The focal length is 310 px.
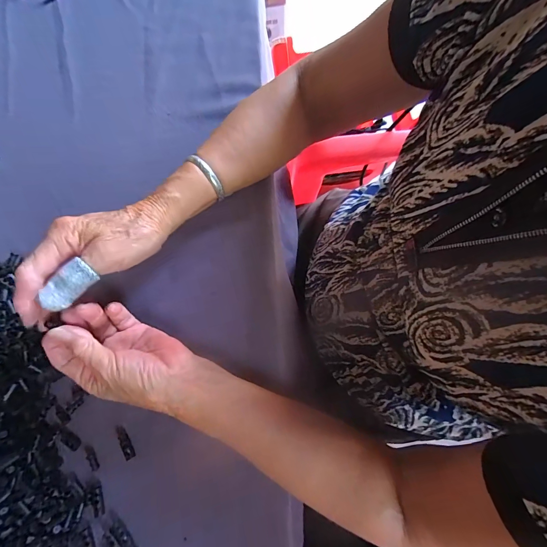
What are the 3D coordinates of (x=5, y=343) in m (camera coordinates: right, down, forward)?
(-0.287, 0.075, 0.335)

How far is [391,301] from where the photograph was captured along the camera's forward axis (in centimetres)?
28.9

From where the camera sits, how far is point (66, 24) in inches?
17.01

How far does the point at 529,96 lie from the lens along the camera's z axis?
0.578 ft

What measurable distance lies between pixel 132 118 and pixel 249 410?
15.00 inches

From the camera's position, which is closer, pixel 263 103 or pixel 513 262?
pixel 513 262

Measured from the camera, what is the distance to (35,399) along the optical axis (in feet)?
1.059

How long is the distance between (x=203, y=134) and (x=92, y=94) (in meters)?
0.158

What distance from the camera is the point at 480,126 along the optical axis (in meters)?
0.198

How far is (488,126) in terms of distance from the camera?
0.194 meters

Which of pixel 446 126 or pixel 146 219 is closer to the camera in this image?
pixel 446 126

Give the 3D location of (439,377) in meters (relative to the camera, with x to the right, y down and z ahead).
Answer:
(0.127, 0.080, 0.239)

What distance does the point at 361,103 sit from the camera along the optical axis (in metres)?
0.313

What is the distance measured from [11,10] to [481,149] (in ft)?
2.062

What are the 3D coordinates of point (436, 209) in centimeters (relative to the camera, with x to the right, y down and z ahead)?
(12.2, -4.8, 23.4)

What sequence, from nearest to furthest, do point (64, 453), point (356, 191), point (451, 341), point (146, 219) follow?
point (451, 341) → point (146, 219) → point (64, 453) → point (356, 191)

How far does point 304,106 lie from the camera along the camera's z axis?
1.060 ft

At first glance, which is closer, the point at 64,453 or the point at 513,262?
the point at 513,262

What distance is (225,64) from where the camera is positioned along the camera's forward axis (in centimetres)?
41.6

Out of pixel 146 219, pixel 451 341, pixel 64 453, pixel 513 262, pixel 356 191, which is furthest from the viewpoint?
pixel 356 191

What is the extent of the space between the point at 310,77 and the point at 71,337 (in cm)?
32.9

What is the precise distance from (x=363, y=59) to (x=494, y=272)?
226 mm

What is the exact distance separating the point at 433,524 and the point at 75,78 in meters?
0.612
